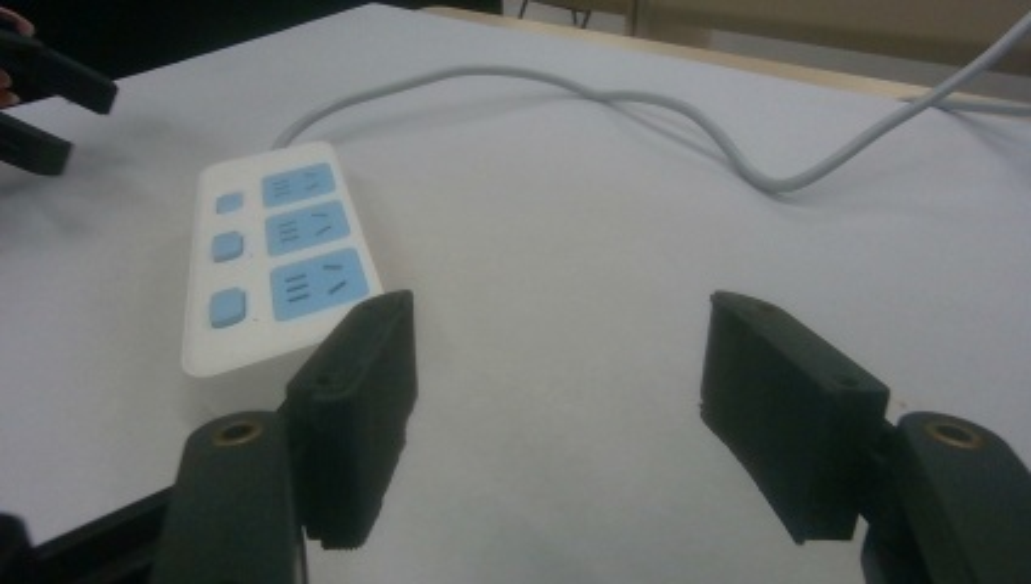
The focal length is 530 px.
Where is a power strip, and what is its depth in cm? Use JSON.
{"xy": [275, 261], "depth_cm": 21.4}
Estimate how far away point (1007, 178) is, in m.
0.286
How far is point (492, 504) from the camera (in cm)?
16.5
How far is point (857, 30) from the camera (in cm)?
130.3
